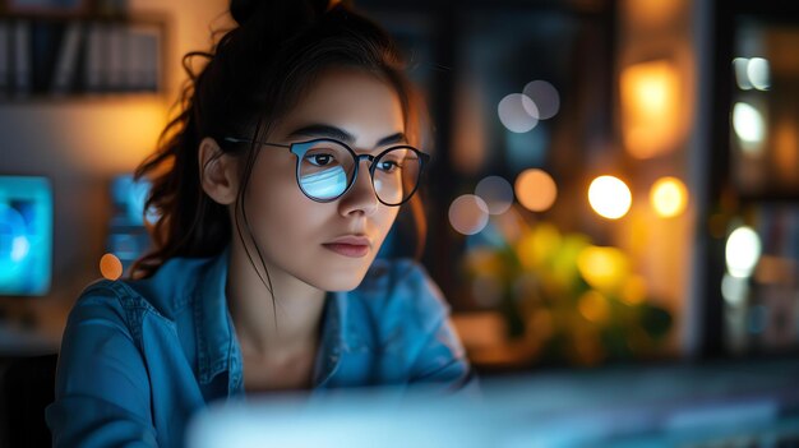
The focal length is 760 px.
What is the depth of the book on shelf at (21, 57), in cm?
354.9
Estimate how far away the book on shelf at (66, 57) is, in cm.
357.8
